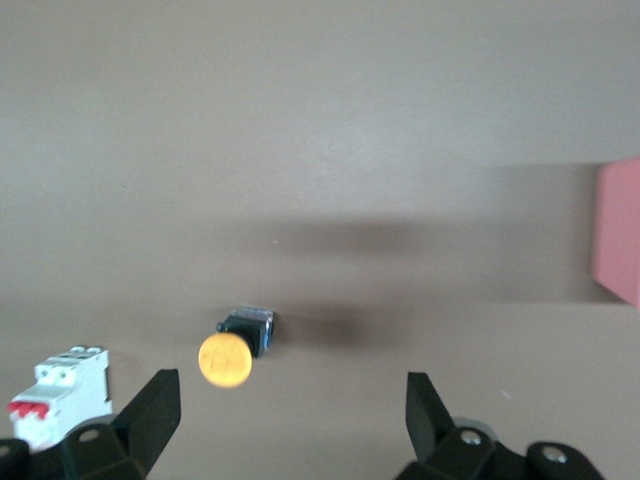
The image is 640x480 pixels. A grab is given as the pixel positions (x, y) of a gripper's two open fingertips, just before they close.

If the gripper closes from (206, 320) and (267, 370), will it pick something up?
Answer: Yes

